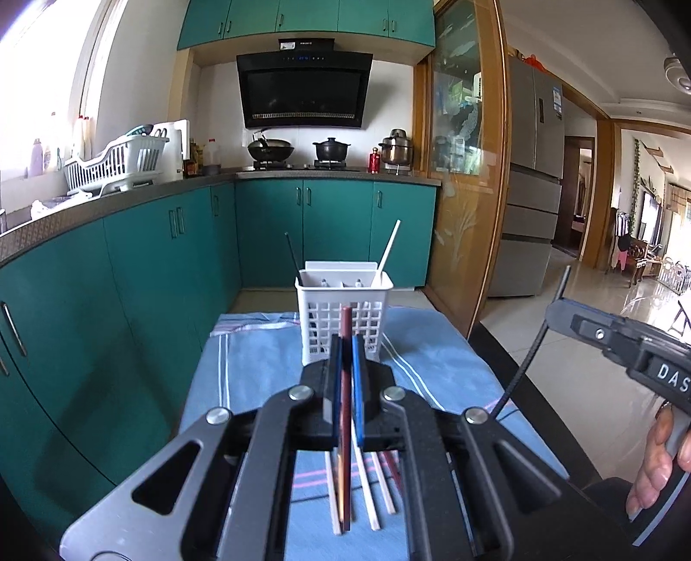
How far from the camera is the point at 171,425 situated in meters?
0.641

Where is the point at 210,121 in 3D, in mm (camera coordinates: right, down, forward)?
(-1080, -1220, 1659)

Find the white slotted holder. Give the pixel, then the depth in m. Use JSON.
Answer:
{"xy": [323, 296], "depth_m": 0.387}

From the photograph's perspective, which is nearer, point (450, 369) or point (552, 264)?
point (450, 369)

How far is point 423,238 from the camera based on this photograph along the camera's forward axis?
5.605 ft

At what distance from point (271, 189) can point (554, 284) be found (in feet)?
8.941

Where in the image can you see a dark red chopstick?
(344, 414)

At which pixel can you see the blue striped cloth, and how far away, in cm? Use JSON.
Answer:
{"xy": [259, 367], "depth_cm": 43.0}

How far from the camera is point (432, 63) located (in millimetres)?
1453

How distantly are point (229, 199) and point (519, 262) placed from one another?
1986 millimetres

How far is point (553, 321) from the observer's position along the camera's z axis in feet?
0.388

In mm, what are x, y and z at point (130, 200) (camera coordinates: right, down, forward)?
(-565, -194, 506)

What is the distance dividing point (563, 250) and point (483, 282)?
3725 mm

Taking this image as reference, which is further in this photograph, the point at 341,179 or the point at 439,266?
the point at 439,266

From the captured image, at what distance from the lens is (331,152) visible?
5.368 ft

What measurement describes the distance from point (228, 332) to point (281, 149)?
1.417 m

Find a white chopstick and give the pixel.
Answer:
[389,248]

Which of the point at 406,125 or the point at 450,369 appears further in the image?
the point at 406,125

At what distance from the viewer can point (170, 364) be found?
72.6cm

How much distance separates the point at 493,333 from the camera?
1.374 meters

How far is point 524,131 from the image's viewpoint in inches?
50.71
